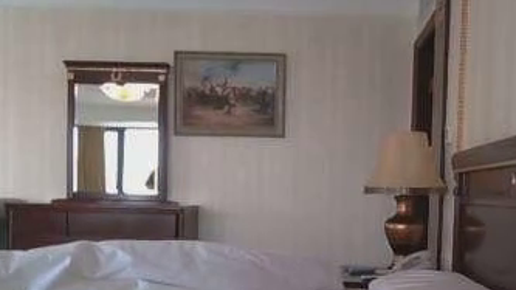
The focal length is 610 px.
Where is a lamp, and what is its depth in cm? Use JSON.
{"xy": [406, 176], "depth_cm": 299.0}
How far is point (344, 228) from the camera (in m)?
4.395
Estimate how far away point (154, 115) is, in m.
4.271
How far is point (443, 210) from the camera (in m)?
3.191
